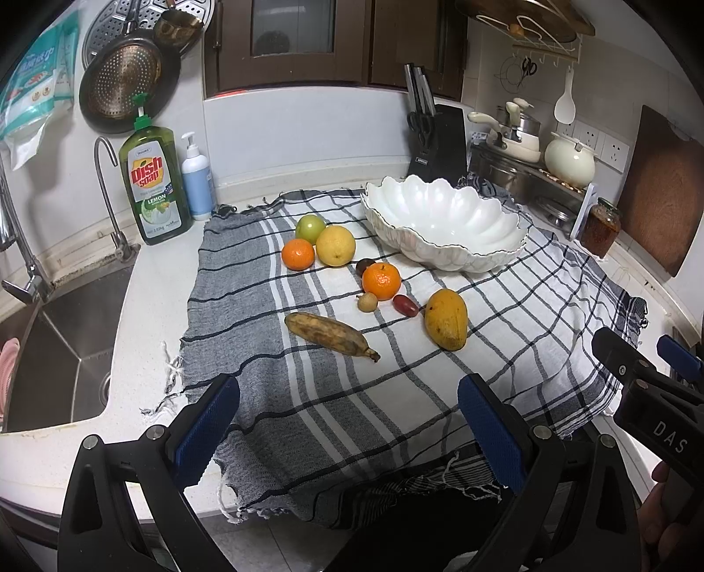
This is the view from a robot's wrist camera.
est. distance pixel (557, 201) to the bench at (150, 282) (centimetres)	105.1
estimated depth of pixel (221, 155) (centimetres)	48.1
distance from camera to the bench at (150, 282) (centimetres)	34.7
extra depth of pixel (318, 160) over pixel (516, 298) (centimetres)	24.8
pixel (293, 81) compared to pixel (222, 410), nearer	pixel (222, 410)
direct distance pixel (222, 410)–pixel (516, 298) (centimetres)	39.5
